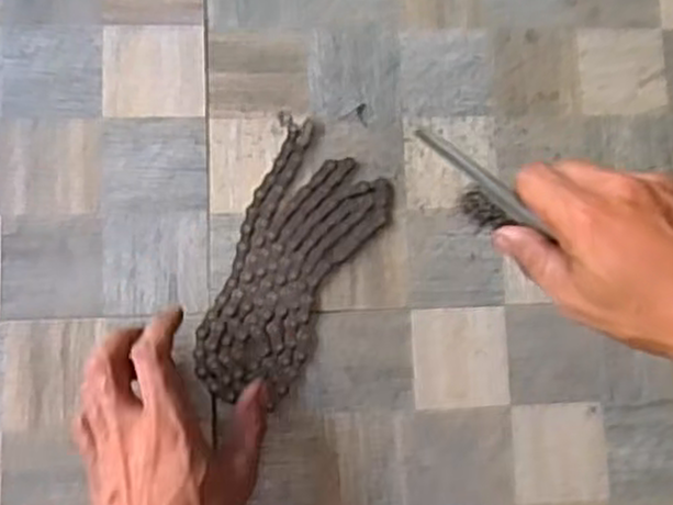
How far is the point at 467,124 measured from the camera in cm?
59.6

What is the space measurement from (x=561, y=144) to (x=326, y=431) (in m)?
0.261

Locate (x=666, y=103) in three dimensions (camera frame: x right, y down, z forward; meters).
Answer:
(0.240, -0.108, 0.618)

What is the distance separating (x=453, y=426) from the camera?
57.3 cm

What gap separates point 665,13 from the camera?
2.052 ft

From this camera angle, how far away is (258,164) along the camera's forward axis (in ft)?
1.913

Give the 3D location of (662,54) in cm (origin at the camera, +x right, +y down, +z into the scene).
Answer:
(23.8, -14.5, 62.2)

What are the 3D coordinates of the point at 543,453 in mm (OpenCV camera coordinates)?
(140, 136, 577)

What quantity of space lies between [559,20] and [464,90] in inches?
3.52

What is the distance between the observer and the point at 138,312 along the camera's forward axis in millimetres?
564

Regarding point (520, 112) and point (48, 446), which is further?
point (520, 112)

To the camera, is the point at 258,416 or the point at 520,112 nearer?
the point at 258,416

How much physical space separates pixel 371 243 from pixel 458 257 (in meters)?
0.062

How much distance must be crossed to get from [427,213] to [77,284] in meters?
0.239

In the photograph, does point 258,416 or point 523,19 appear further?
point 523,19

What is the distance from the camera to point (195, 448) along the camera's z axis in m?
0.482

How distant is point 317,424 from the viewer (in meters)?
0.566

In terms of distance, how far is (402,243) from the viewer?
1.924 feet

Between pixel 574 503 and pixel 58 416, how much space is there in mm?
346

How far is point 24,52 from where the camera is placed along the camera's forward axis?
0.577 m

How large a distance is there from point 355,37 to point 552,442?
1.024 feet
